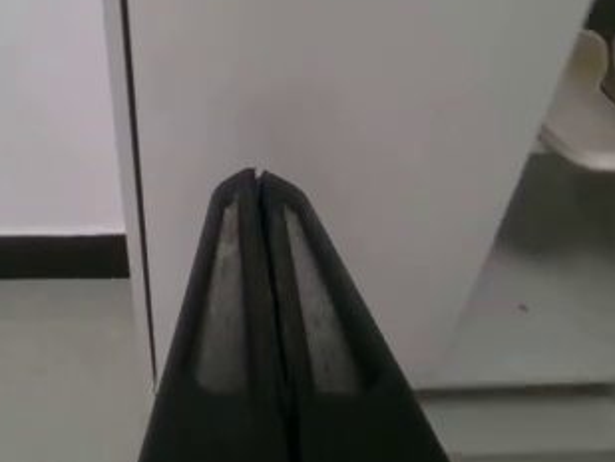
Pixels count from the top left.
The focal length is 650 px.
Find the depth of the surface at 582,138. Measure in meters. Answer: approximately 0.472 meters
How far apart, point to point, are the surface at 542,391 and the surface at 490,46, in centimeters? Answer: approximately 46.8 centimeters
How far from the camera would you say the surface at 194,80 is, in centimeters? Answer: approximately 32.4 centimeters
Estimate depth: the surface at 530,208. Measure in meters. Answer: approximately 0.744 meters
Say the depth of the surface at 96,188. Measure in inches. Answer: approximately 27.3 inches
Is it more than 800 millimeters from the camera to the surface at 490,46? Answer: no
